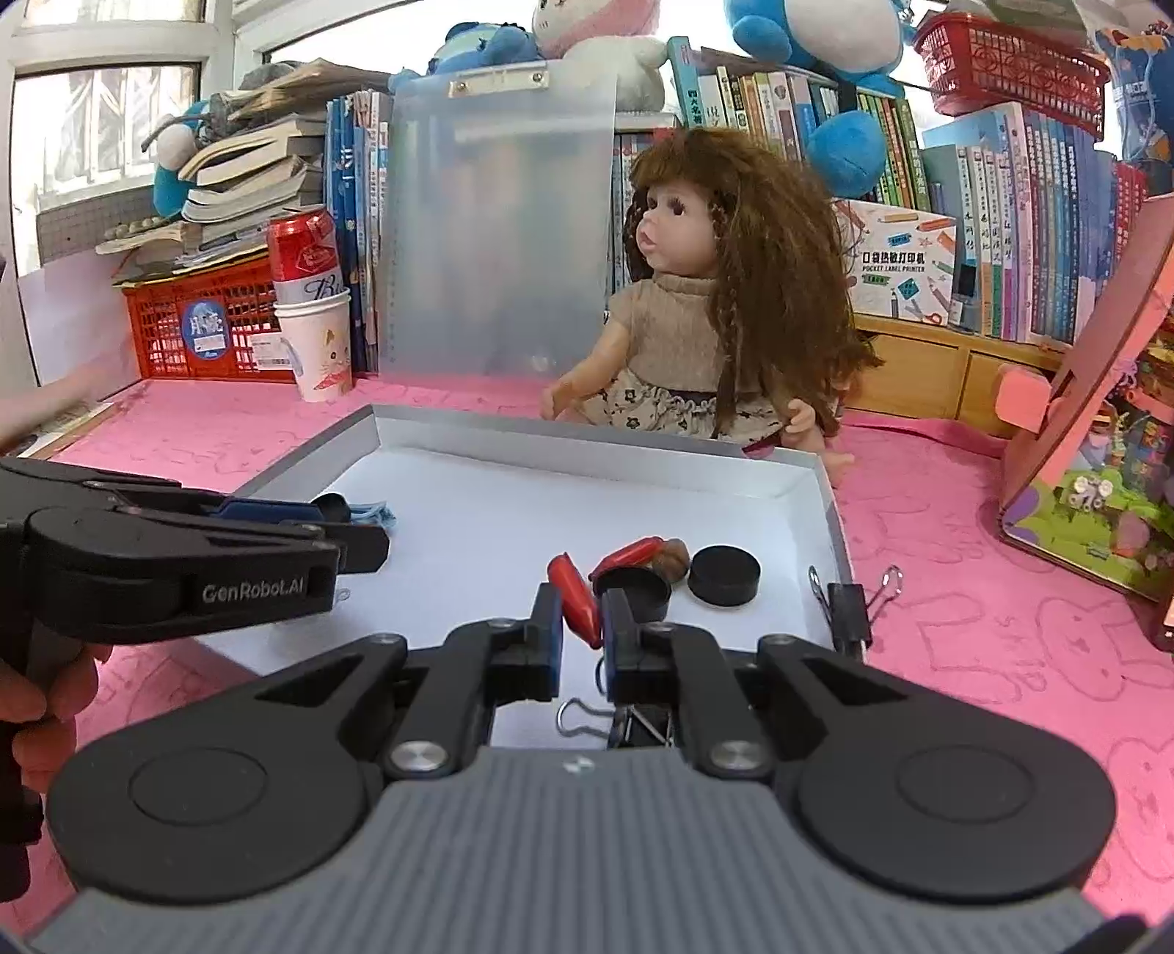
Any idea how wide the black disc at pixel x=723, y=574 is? Approximately 0.03 metres.
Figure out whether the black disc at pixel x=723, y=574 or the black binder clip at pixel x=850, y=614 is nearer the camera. The black binder clip.
